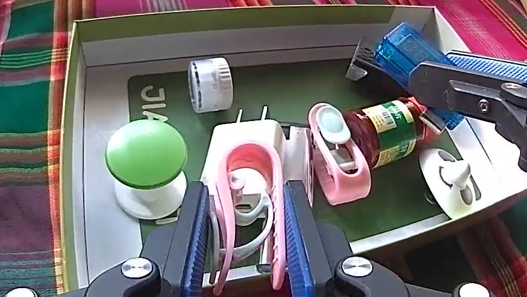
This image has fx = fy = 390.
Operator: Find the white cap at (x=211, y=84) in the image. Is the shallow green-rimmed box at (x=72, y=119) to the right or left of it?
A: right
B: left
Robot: B
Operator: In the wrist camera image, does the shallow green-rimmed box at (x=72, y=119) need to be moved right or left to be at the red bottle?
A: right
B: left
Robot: A
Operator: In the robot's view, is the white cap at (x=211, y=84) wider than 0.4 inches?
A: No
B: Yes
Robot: B
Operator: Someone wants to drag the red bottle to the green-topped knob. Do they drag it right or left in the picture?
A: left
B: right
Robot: A
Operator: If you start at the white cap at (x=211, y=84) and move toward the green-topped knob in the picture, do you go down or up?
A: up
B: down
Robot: B
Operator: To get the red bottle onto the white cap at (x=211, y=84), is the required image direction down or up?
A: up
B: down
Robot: A
